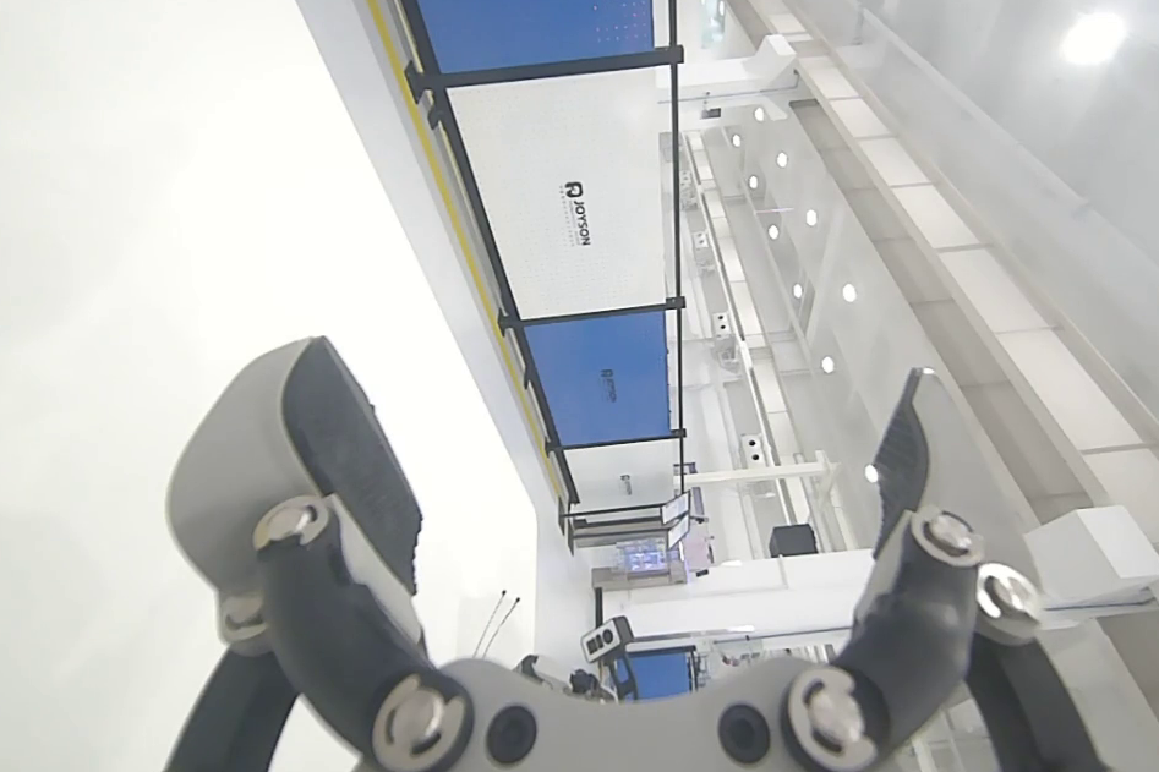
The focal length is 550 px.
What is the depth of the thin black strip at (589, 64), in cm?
197.1
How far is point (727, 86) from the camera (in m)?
5.891
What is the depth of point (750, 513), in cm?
559.1
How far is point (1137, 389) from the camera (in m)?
3.248
